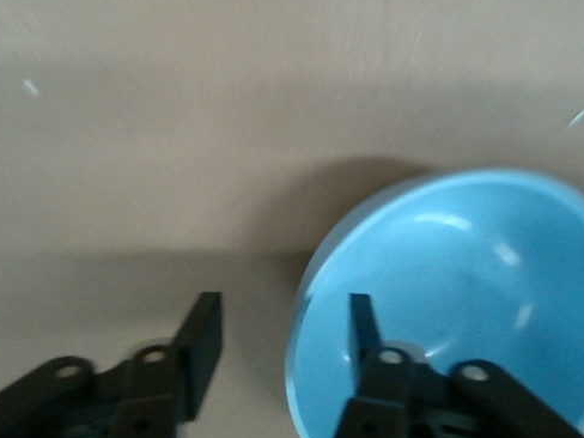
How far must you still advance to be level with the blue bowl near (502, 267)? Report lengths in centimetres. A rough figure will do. Roughly 3 cm
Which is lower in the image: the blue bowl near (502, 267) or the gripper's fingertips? The gripper's fingertips
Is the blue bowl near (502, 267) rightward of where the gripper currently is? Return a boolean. True
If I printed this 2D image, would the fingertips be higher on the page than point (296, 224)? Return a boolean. False
